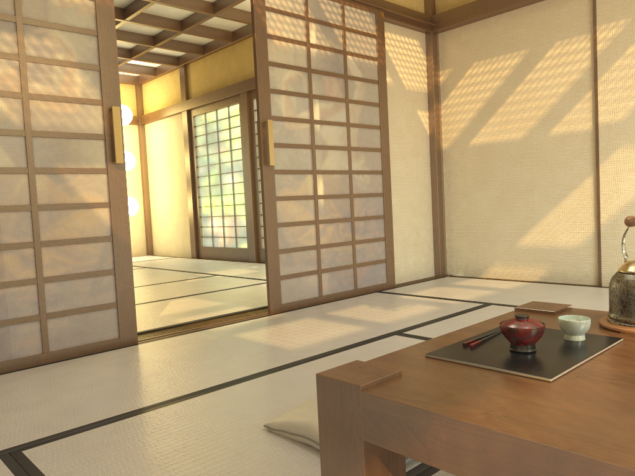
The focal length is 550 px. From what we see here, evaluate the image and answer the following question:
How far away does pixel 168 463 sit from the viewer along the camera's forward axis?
1.56m

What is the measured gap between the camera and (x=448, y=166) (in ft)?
16.6

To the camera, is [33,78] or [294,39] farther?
[294,39]

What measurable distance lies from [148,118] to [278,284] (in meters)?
6.34

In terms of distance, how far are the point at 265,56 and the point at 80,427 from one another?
261 centimetres

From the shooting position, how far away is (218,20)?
6.75 meters

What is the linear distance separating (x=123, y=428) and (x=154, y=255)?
792cm

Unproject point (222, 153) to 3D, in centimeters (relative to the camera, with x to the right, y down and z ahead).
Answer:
(-133, -119, 772)

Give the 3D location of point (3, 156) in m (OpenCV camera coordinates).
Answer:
(-1.49, -0.39, 2.60)

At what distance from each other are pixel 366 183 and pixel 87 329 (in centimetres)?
235

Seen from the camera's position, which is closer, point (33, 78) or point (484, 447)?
point (484, 447)

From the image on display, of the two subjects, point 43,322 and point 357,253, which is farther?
point 357,253

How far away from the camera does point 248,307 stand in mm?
3969

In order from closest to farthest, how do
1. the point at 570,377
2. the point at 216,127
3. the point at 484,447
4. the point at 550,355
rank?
1. the point at 484,447
2. the point at 570,377
3. the point at 550,355
4. the point at 216,127

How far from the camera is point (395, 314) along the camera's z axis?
11.3 feet

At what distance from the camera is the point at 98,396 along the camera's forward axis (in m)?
2.16

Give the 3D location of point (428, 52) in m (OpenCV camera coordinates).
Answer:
(1.01, -1.69, 5.01)

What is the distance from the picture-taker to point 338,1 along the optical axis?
4.10 m

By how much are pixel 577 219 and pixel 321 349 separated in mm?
2618

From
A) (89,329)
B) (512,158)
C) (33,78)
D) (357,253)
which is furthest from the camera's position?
(512,158)

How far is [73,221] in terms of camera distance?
9.26ft

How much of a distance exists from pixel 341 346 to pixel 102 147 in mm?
1632

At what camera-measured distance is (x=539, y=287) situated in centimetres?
419
